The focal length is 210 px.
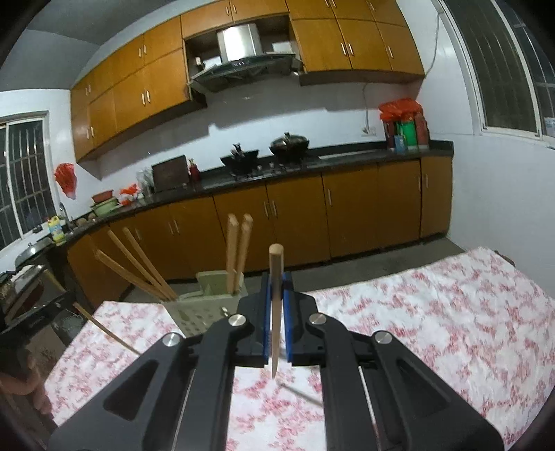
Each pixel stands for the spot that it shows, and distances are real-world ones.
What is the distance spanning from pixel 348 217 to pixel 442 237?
1054 mm

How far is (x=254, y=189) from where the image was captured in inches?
55.63

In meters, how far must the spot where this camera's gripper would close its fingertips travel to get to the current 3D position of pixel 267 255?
1.478

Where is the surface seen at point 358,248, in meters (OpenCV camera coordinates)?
(0.635, 0.168, 1.561)

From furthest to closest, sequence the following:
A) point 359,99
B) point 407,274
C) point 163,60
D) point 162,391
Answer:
1. point 359,99
2. point 163,60
3. point 407,274
4. point 162,391

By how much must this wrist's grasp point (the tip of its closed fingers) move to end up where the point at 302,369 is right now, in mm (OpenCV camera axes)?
(40, 189, 150)

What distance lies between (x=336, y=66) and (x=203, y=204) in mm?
1458

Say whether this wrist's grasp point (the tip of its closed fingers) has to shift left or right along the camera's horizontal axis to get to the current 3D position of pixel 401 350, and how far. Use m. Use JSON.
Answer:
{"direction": "right", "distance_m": 0.041}

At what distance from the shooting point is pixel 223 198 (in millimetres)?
1440

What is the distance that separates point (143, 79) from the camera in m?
1.258

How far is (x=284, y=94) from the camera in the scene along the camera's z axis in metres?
1.667

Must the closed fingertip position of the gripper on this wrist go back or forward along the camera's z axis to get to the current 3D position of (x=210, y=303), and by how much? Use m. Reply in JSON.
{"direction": "forward", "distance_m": 0.148}

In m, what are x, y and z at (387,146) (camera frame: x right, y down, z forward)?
(1.060, -0.763, 1.726)

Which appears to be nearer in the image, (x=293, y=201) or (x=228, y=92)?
(x=293, y=201)

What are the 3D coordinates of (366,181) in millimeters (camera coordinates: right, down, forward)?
(626, -312, 1368)

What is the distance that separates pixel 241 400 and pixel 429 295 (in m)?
0.411

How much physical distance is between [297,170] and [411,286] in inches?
43.74

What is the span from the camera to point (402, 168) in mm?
1312

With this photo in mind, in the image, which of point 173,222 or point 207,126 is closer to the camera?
point 173,222

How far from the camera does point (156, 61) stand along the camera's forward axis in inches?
47.29

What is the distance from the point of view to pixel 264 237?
60.69 inches

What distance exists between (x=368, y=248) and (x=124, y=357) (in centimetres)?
164.5

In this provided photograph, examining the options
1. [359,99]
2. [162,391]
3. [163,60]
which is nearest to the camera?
[162,391]

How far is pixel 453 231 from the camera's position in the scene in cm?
141.8

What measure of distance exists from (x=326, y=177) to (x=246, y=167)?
60.5 cm

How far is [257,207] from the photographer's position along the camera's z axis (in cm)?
145.9

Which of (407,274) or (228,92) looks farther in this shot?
(228,92)
